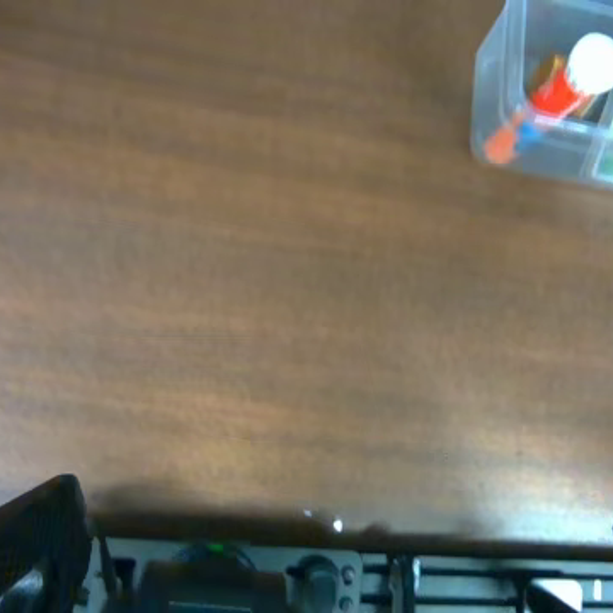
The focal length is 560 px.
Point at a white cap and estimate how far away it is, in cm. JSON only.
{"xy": [595, 60], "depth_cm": 33.6}
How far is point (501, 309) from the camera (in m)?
0.455
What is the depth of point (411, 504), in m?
0.418
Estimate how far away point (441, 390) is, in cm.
43.5
